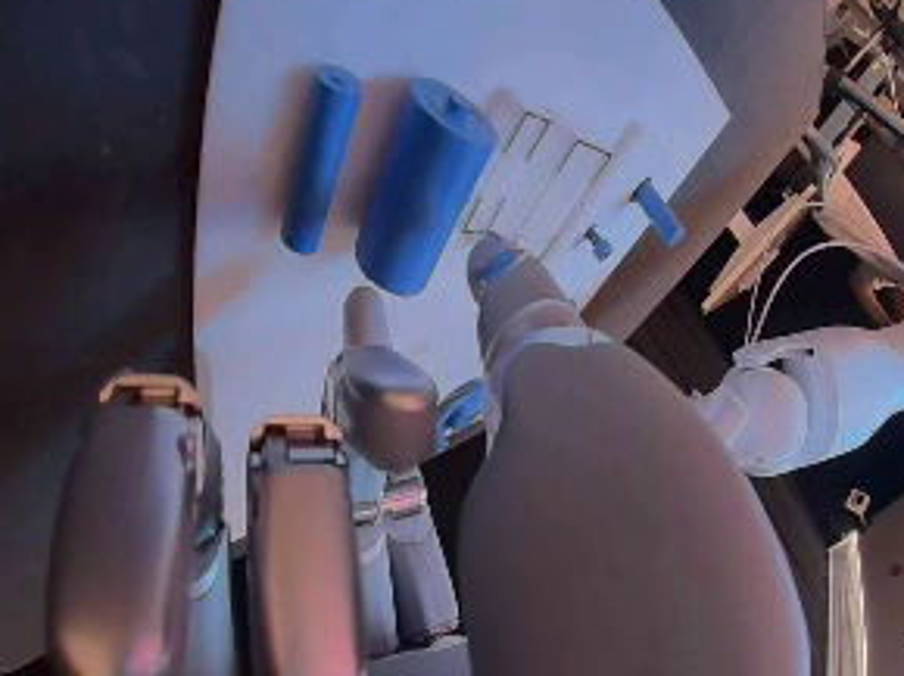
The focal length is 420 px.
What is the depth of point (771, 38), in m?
0.235
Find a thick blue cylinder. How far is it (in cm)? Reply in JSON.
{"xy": [441, 151], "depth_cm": 11.6}
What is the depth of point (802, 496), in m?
2.123
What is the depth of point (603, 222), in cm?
28.9
